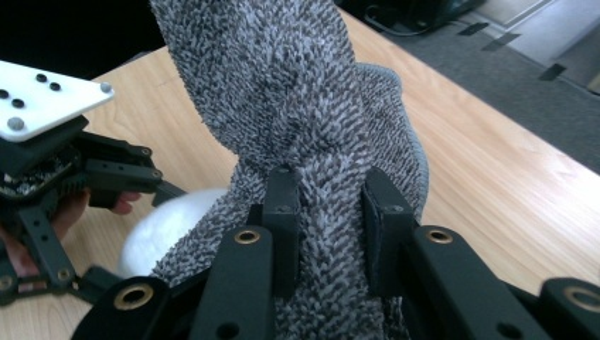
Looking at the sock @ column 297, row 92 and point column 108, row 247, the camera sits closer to the sock @ column 297, row 92.
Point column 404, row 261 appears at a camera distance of 7.0 cm.
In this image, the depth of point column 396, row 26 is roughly 145.9 cm.
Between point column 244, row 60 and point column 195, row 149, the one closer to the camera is point column 244, row 60.
